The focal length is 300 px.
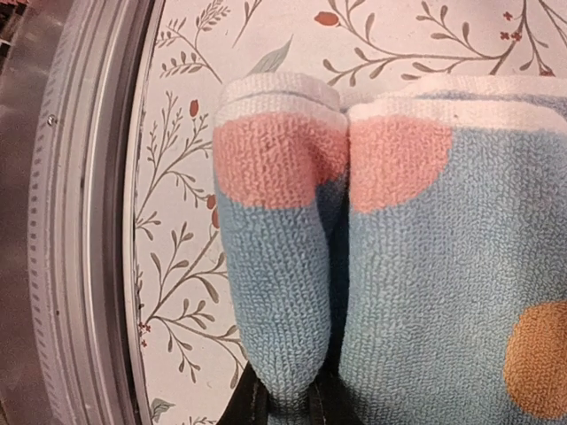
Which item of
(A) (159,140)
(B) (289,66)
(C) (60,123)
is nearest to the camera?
(B) (289,66)

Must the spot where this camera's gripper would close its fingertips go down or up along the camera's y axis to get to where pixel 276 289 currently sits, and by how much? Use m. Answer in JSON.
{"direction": "up", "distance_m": 0.034}

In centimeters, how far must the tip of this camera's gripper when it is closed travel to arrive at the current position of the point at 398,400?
3.9

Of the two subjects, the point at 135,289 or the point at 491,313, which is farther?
the point at 135,289

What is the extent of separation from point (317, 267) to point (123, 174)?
149 mm

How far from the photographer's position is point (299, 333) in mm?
68

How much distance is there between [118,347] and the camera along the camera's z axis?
16.2cm

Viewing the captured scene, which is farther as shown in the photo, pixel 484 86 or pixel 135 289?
pixel 135 289

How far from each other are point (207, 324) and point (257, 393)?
0.057 metres

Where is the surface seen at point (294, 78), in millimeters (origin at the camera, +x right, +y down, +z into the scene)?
(2, -33, 71)

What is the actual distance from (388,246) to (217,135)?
1.94 inches

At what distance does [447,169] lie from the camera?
0.216ft

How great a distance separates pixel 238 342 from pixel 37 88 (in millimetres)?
337

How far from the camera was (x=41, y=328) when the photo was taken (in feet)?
0.634

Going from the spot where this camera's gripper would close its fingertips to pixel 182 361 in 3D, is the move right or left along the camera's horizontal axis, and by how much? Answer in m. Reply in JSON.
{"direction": "left", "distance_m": 0.049}

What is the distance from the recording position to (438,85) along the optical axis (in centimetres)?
7.0

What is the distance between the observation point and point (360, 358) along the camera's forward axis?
0.234ft

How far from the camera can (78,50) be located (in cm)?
19.3

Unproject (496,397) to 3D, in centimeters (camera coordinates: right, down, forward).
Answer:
(6.2, 5.5, 6.2)

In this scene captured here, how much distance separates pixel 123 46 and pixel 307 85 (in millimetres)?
172

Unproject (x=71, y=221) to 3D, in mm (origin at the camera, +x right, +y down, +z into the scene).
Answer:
(-146, 8, 171)

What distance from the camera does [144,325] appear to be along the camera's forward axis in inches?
5.30

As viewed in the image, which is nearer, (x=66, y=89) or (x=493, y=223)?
(x=493, y=223)

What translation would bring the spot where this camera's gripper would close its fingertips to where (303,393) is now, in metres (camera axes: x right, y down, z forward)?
(0.003, -0.005, -0.025)

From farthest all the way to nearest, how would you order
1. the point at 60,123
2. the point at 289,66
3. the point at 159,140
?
the point at 60,123 > the point at 159,140 > the point at 289,66

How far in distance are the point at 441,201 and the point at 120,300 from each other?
185 millimetres

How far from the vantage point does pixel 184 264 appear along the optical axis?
0.410 ft
